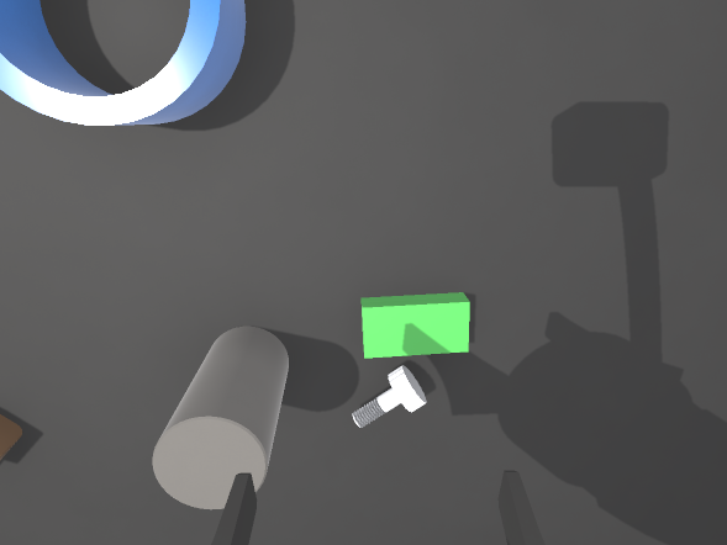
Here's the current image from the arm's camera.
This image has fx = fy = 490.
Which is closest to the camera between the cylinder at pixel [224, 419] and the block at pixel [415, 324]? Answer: The cylinder.
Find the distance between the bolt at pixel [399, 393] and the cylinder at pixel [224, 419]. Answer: ~10.0 cm.
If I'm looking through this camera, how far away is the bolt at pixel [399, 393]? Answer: ~25.4 cm.
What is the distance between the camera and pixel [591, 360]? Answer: ~27.8 cm.
